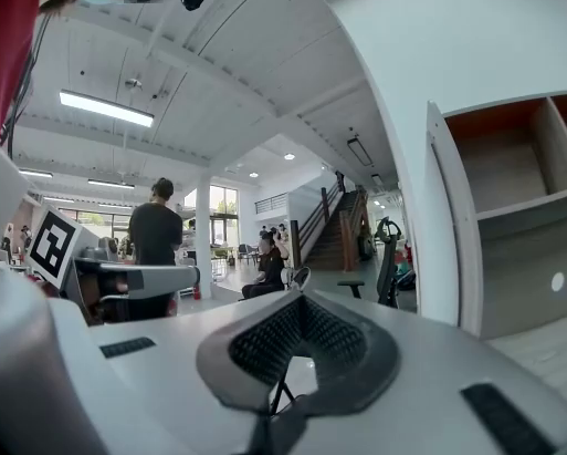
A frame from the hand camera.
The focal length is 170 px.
**Question:** Roughly how far is the spot at (256, 124) from the spot at (413, 128) in the actual scene?
A: 1.31 m B: 2.48 m
**Answer:** B

**Question:** Let me know the depth of the spot at (366, 117).
A: 0.53 m B: 4.04 m C: 2.05 m D: 1.04 m
**Answer:** C

**Question:** When you look at this picture and think about how far things are from the camera, which would you say is nearer, the spot at (196, 144) or the spot at (256, 124)?
A: the spot at (256, 124) B: the spot at (196, 144)
**Answer:** A

**Question:** How far away from the viewer does the spot at (207, 287) sit?
A: 0.98 m B: 0.55 m C: 3.17 m D: 1.77 m
**Answer:** C

**Question:** Is the spot at (271, 93) less than 3 m away from where the picture was taken?
A: No B: Yes
**Answer:** B

**Question:** Depth to the spot at (413, 128), please.
A: 0.33 m B: 0.51 m
**Answer:** A

